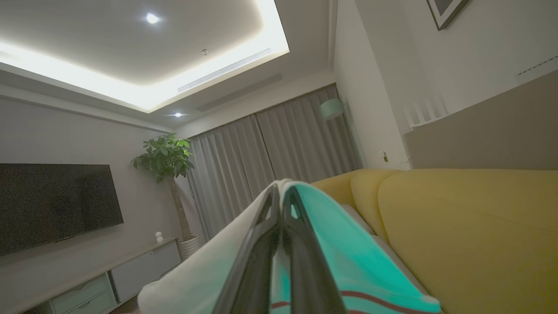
[request] Using depth, how far is the surface at x=170, y=174 from the surface at x=507, y=210?
[reply] Approximately 3.51 meters.
[request] The surface at x=170, y=174 is how far from the camera?
[reply] Approximately 3.22 meters.
[request] Distance from camera: which is greater, the surface at x=507, y=210 or the surface at x=49, y=288?
[reply] The surface at x=49, y=288 is deeper.
